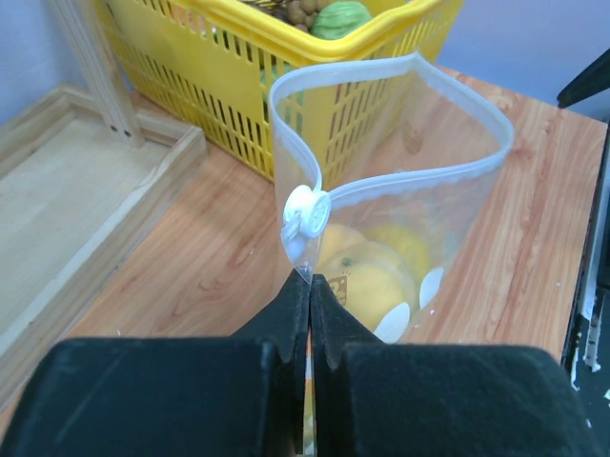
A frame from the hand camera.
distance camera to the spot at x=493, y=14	25.7 in
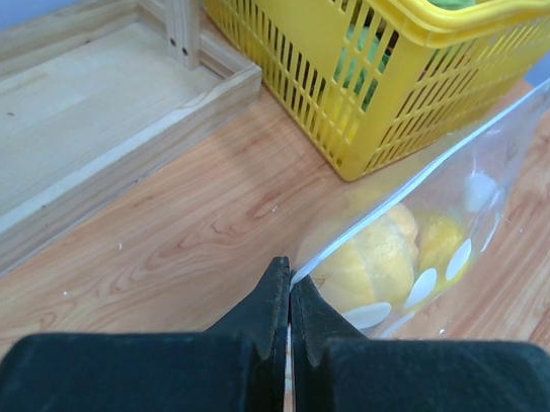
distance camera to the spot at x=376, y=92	13.8 in
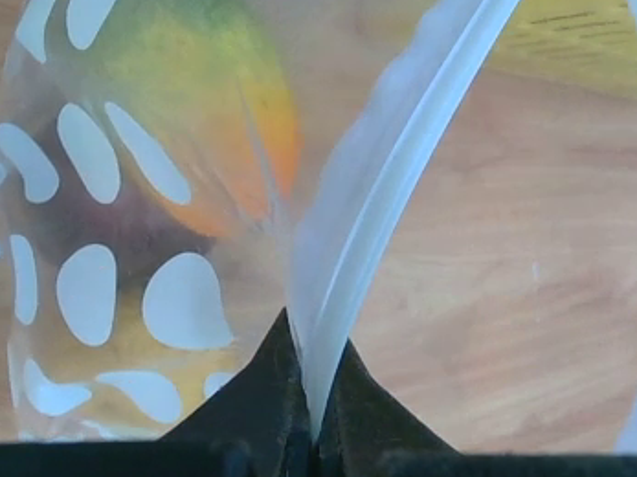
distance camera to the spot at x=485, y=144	17.7 in
